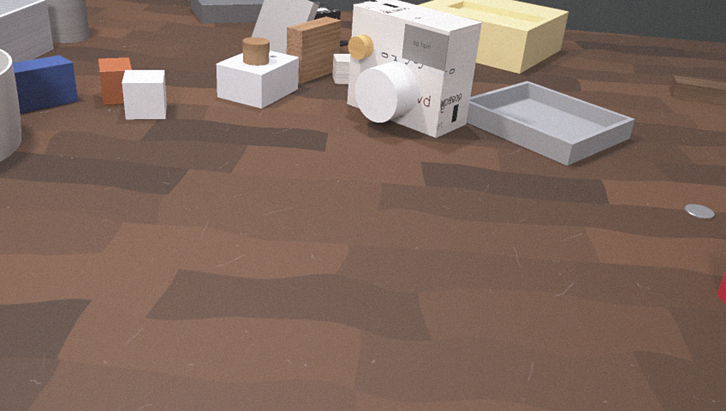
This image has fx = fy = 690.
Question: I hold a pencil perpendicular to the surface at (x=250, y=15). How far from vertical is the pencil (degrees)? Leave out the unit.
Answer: 90

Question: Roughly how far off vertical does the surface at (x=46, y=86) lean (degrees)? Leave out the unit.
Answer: 0

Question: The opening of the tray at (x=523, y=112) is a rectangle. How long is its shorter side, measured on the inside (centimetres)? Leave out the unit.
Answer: 9.6

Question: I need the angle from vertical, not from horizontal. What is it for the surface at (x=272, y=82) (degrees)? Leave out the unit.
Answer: 0

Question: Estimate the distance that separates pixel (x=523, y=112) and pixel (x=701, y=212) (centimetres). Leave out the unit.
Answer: 20.6

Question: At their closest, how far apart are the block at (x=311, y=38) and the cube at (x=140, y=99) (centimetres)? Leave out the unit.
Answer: 13.9

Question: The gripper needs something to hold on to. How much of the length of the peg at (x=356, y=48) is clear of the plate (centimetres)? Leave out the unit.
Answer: 1.2

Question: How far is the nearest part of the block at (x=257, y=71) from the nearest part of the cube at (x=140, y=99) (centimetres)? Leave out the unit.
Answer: 5.0

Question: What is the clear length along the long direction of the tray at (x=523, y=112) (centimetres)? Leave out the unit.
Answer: 11.3

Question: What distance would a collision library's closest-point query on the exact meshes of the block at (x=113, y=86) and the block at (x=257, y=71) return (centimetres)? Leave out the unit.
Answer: 7.6

